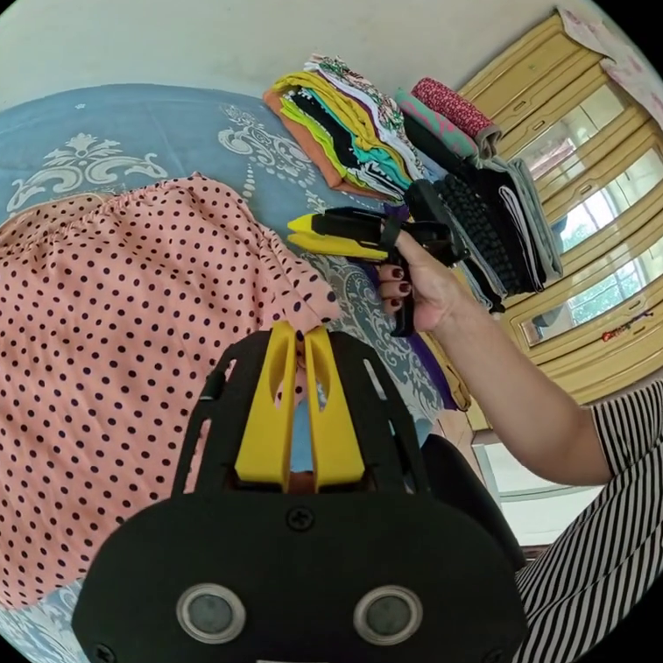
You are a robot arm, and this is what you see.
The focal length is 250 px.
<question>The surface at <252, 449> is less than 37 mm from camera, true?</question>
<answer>No.</answer>
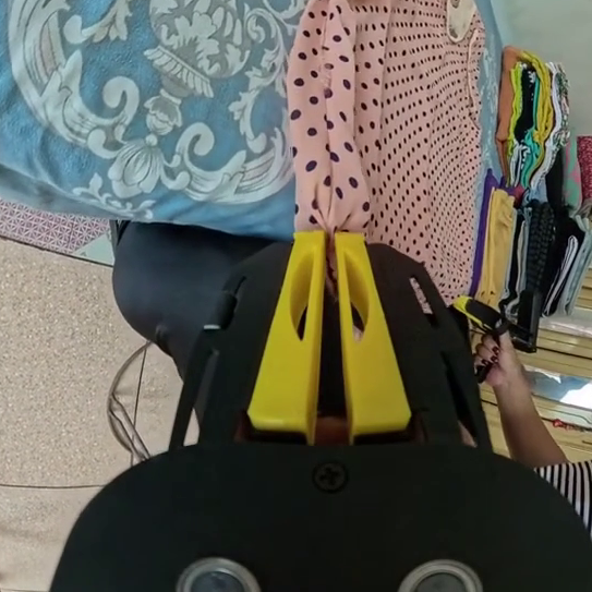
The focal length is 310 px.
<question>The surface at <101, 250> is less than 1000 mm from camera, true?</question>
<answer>Yes.</answer>
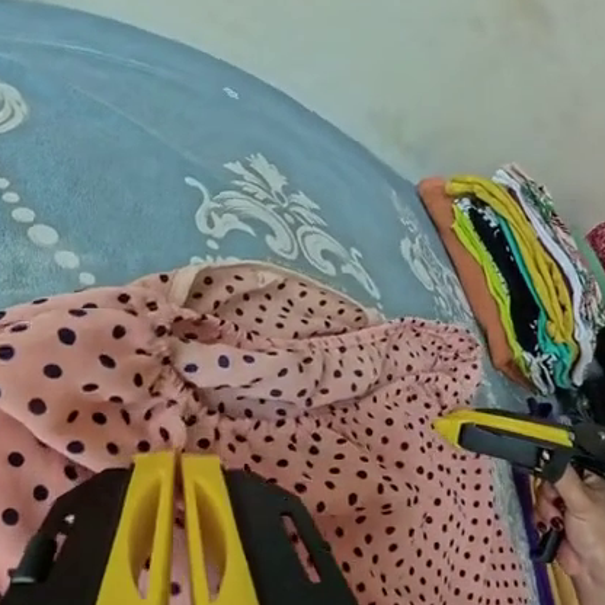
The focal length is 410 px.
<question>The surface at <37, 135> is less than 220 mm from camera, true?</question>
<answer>No.</answer>
